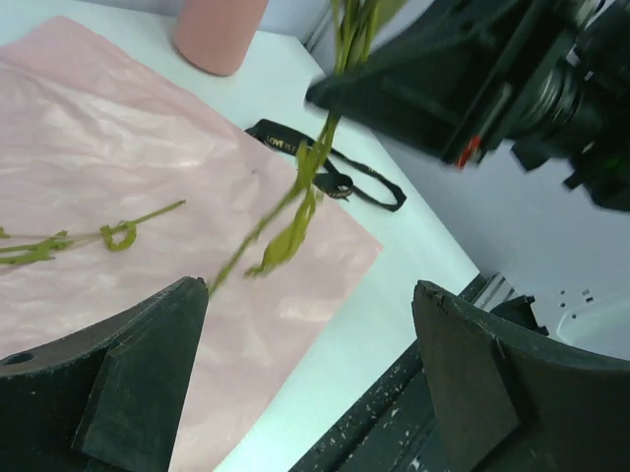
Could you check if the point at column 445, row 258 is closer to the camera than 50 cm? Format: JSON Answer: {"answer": false}
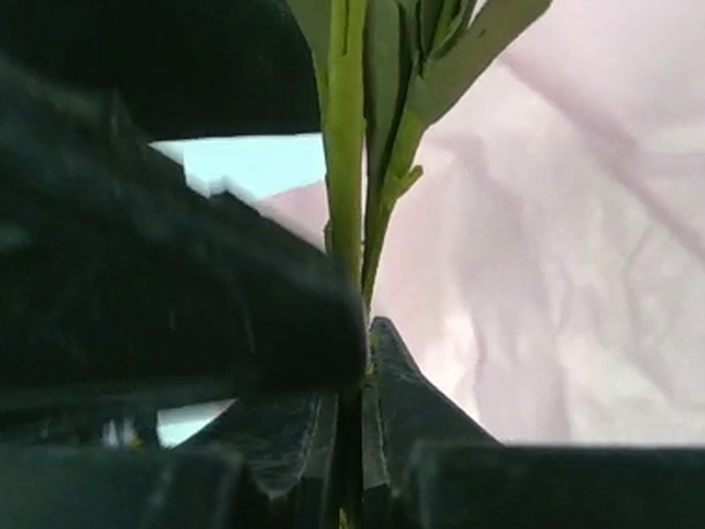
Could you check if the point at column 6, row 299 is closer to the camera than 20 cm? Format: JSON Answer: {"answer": true}
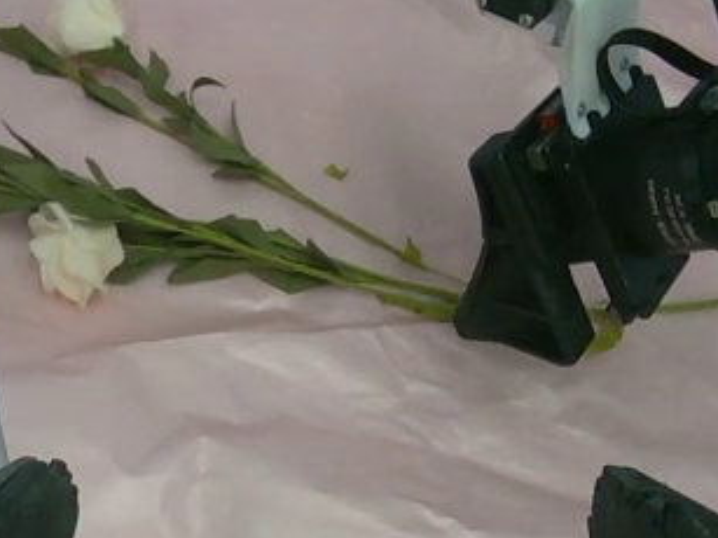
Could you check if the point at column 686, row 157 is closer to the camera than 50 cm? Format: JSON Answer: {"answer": true}
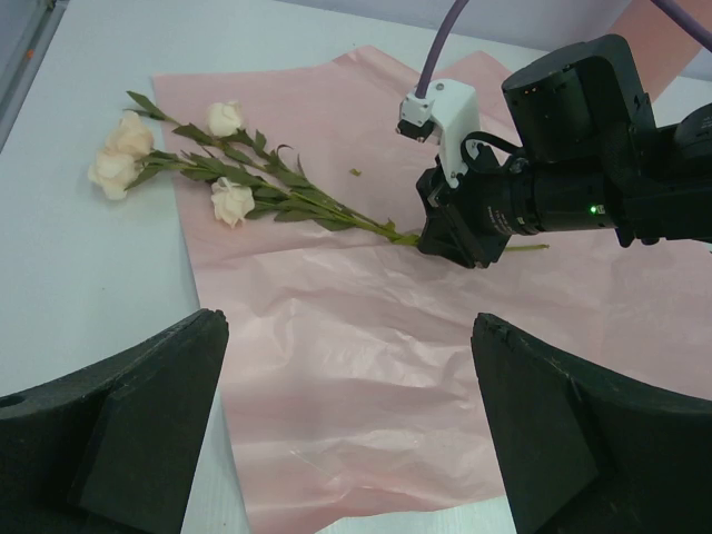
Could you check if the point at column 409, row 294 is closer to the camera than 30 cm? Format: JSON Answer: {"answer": false}
